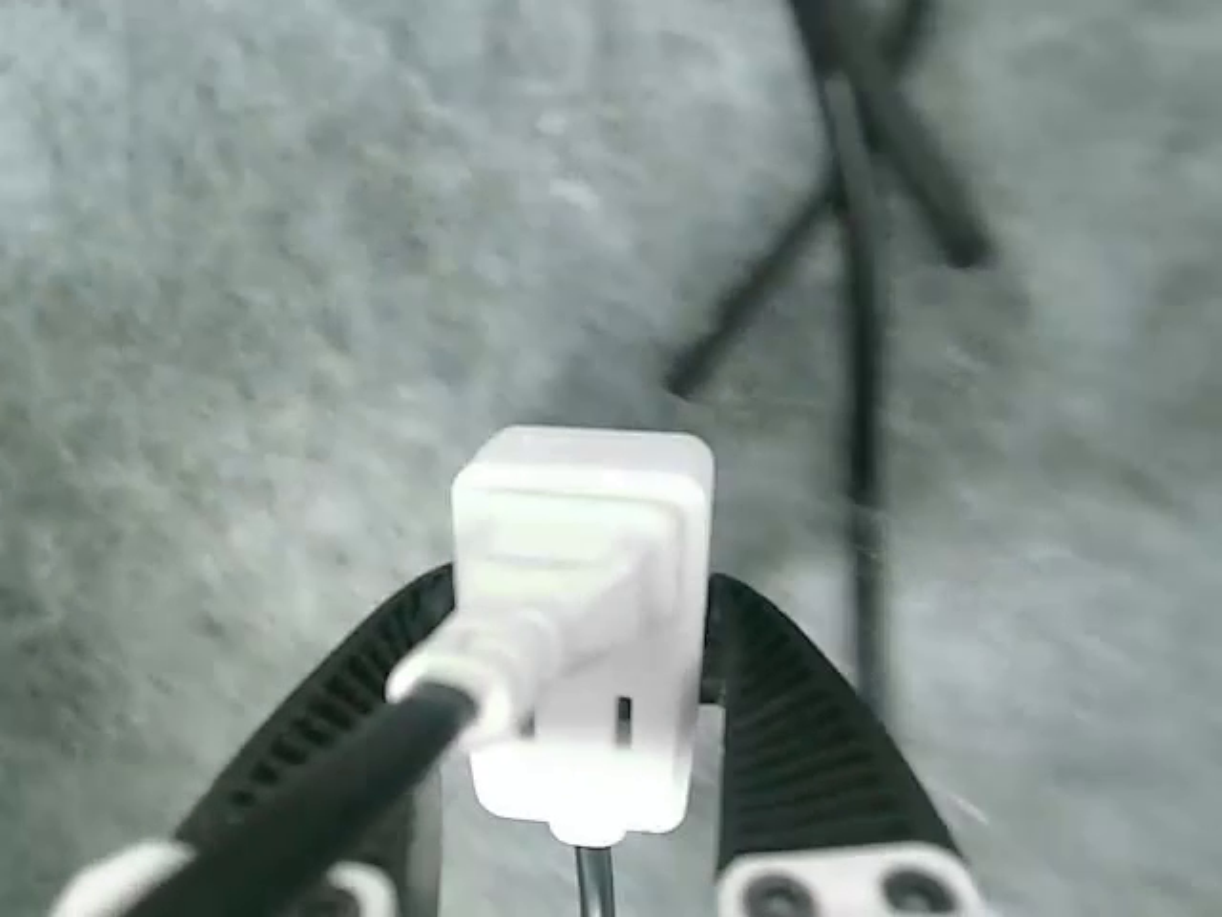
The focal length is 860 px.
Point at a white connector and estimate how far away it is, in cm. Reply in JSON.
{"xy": [548, 730], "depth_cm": 11.7}
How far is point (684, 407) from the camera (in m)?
0.13
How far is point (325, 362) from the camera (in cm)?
13.3
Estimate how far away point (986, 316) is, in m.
0.13
